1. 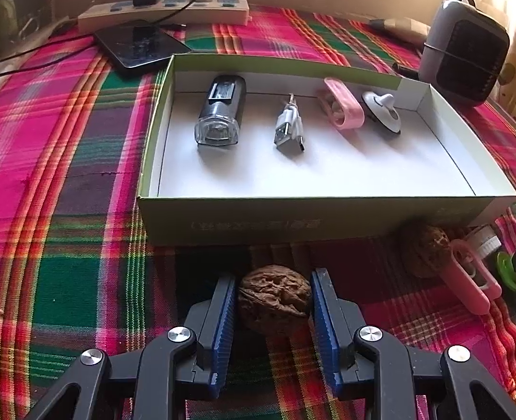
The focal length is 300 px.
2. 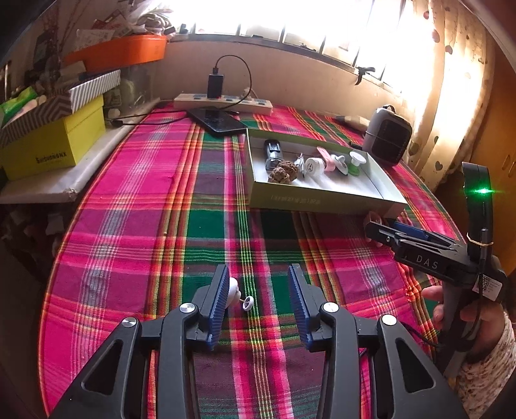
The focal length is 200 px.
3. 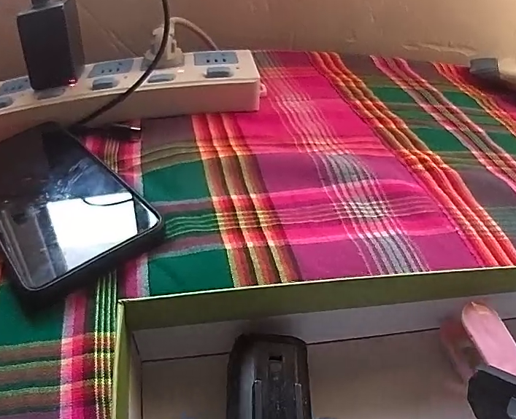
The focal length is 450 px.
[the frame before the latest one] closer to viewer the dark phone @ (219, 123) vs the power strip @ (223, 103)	dark phone
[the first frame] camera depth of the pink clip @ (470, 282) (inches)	5
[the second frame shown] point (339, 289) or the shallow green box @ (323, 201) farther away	shallow green box @ (323, 201)
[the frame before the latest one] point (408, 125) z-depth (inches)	13
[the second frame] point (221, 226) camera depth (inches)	8
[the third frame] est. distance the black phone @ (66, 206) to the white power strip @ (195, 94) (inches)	5
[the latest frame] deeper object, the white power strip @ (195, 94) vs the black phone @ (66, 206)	white power strip
